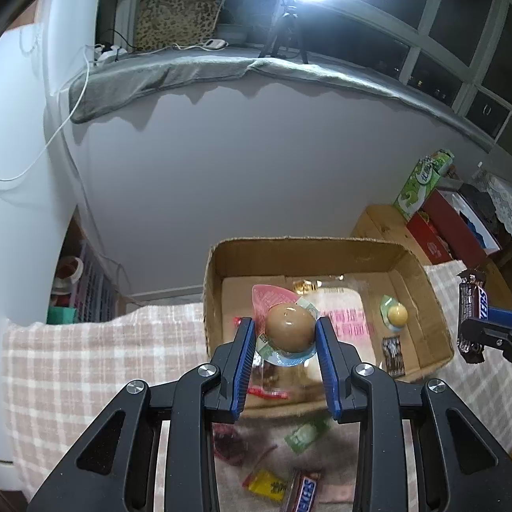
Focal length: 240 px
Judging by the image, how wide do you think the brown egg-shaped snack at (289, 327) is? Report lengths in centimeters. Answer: about 2.4 centimeters
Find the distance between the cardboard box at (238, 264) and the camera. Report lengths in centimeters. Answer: about 27.4 centimeters
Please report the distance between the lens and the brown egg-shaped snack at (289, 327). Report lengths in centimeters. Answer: about 11.2 centimeters
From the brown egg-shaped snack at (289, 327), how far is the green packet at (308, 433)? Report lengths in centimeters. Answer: about 16.7 centimeters
